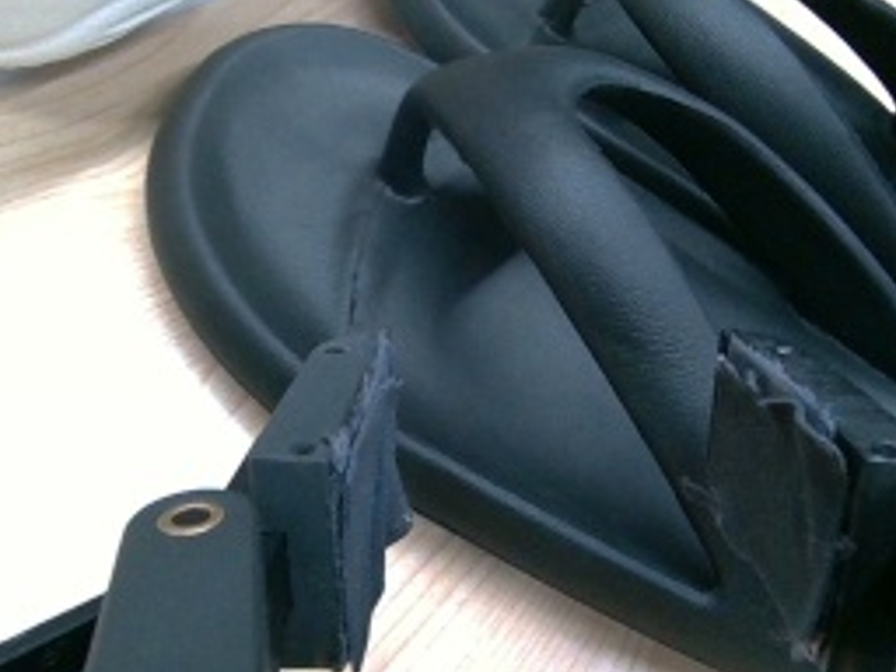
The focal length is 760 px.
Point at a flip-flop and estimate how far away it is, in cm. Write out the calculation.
Position in the image: (390, 194)
Edge pixels: (469, 534), (734, 125)
Apparent span = √((734 - 469)² + (534 - 125)²) = 487 px
Physical span ≈ 11.9 cm
Distance from the camera = focal length · physical span / apparent span = 760 · 11.9 / 487 = 18.6 cm
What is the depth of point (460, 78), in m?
0.165
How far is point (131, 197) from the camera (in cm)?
18.7
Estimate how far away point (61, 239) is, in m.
0.176
